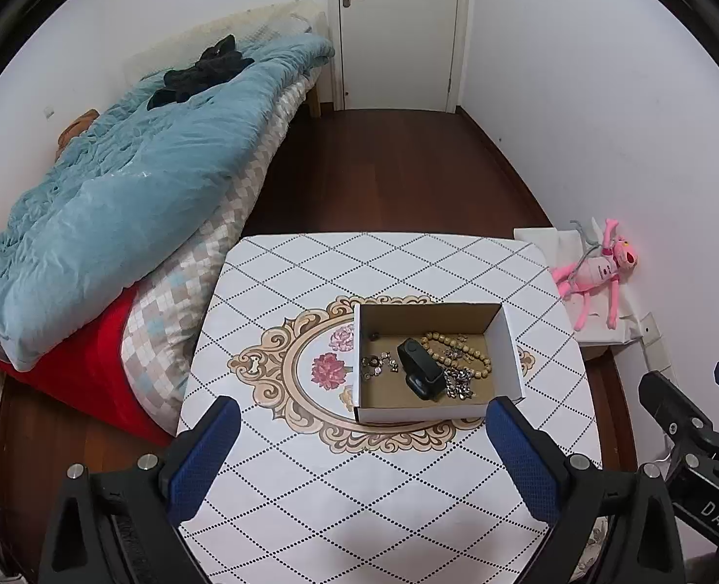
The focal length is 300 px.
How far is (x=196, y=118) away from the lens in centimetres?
51.4

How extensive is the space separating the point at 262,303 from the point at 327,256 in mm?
125

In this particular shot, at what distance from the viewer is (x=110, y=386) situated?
1.060 ft

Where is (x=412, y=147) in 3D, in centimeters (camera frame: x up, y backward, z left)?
(81.9, -154.1, -29.3)

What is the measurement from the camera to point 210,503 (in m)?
0.25

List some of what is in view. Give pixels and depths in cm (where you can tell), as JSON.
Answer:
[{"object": "blue duvet", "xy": [129, 184], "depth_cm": 35.9}, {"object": "black wristband", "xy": [420, 370], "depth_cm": 30.4}, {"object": "open cardboard box", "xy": [508, 342], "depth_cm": 29.9}, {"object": "wooden bead bracelet", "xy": [456, 347]}, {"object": "silver chain", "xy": [458, 384]}, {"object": "white diamond-pattern cloth", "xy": [359, 491], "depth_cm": 26.6}]

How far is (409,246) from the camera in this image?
470 millimetres

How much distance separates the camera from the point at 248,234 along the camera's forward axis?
112.7 centimetres

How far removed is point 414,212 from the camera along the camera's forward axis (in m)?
1.19

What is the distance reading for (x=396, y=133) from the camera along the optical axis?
165.8 centimetres

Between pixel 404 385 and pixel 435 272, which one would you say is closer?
pixel 404 385

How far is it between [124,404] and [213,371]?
0.639 ft

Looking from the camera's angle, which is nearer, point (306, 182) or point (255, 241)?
point (255, 241)

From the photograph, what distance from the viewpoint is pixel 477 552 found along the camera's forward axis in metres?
0.21

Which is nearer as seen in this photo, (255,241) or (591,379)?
(255,241)

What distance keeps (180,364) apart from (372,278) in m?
0.32

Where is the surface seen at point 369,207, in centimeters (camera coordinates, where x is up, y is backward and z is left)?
(34.9, -120.8, -4.1)

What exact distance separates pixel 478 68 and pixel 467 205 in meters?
1.11
